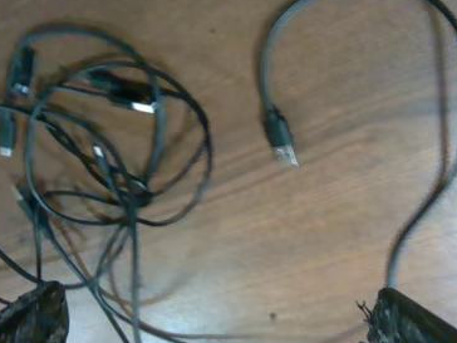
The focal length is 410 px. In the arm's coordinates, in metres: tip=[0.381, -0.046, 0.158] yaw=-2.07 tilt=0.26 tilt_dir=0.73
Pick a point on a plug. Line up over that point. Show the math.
Plug: pixel (275, 126)
Going straight down, the gripper lands at: (291, 126)
Gap right in the picture ≈ -0.009 m
Gap up in the picture ≈ 0.001 m
Picture right, in the arm's axes = (cos(yaw), sin(yaw)) = (cos(-2.07), sin(-2.07)) = (-0.479, -0.878)
Picture up, in the arm's axes = (-sin(yaw), cos(yaw)) = (0.878, -0.479)
Move = gap right × picture right + gap up × picture up = -0.009 × (-0.479, -0.878) + 0.001 × (0.878, -0.479) = (0.005, 0.007) m
Target = tip + move = (0.381, -0.046) + (0.005, 0.007) = (0.386, -0.039) m
Distance to move = √(0.005² + 0.007²) = 0.009 m
Lined up to begin with (within 0.02 m)? 0.009 < 0.02, so yes
